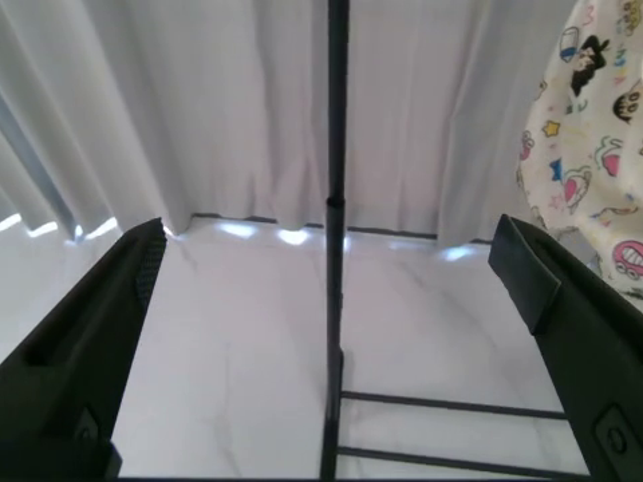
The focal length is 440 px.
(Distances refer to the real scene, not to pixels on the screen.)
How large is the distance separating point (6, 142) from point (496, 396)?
5.275 feet

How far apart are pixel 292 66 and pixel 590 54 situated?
81.0 centimetres

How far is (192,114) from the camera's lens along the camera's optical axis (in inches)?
52.62

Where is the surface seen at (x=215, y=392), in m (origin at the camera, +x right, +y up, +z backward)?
(-0.292, -0.419, -1.181)

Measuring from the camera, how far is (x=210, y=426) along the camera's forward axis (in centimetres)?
112.1

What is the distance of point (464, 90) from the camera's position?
115.7cm

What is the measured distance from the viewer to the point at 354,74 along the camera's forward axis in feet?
3.908

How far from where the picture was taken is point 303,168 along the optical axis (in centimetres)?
143.0

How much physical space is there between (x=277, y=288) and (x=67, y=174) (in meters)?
0.779

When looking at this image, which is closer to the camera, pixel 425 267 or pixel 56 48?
pixel 56 48

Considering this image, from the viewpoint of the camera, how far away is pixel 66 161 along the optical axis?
1332 mm

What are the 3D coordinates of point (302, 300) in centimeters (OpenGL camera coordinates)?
(-6.2, -19.2, -139.5)

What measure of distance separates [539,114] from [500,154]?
2.371ft

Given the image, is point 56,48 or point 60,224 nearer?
point 56,48

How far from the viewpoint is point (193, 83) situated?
1.260 meters

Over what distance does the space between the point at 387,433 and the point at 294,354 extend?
33.1 cm

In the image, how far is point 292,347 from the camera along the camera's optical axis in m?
1.282

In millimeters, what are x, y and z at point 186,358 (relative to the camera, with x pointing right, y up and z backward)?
(-393, -344, -1252)

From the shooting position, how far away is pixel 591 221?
1.916 ft

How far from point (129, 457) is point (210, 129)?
0.959m

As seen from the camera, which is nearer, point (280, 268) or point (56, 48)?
point (56, 48)
